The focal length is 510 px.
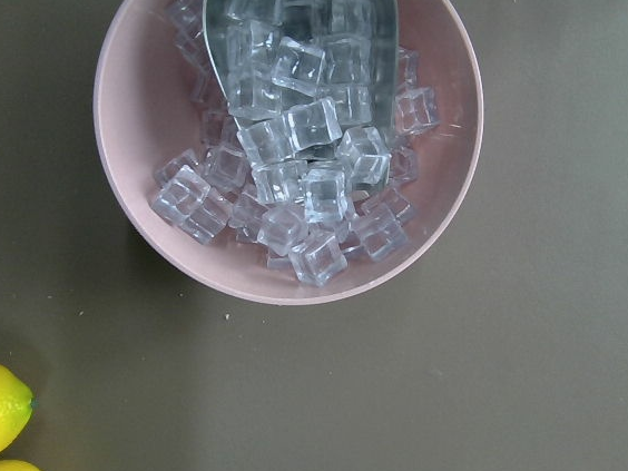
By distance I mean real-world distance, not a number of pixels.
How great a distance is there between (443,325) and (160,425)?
21.3cm

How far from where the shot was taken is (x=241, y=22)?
10.58 inches

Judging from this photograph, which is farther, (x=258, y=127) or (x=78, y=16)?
(x=78, y=16)

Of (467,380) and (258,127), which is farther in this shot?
(467,380)

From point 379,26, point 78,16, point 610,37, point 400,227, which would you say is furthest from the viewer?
point 610,37

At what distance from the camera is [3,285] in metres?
0.353

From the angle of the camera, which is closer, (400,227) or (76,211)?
(400,227)

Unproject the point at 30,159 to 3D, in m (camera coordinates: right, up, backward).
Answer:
(-0.191, 0.051, -0.349)

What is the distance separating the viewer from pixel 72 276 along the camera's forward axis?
356 millimetres

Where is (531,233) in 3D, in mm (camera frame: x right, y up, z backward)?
(160, 2, -376)

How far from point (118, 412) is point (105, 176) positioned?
0.164 metres

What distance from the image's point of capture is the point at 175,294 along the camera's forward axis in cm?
36.1

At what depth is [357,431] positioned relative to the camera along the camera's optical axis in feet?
1.233

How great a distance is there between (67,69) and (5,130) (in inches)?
2.30

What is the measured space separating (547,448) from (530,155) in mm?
220

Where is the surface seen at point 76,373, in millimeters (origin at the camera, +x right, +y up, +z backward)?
(-163, -95, -360)

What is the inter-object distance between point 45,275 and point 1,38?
161mm

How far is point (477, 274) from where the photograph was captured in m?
0.375

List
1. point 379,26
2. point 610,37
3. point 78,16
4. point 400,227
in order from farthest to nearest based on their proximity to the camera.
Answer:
point 610,37
point 78,16
point 400,227
point 379,26

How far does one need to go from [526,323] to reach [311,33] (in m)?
0.258

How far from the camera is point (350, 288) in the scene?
273mm

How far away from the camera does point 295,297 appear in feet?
0.891

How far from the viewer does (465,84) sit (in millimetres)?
279
